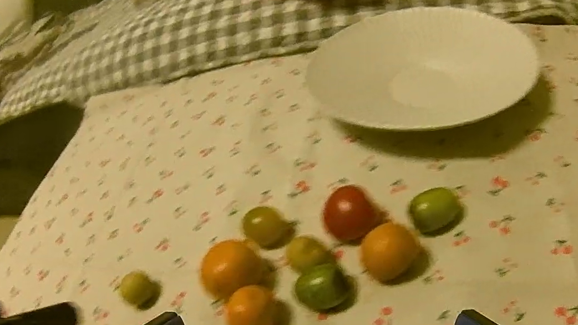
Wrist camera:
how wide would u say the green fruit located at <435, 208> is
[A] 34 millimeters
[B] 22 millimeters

[A] 34 millimeters

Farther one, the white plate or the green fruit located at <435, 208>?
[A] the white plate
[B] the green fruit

[A] the white plate

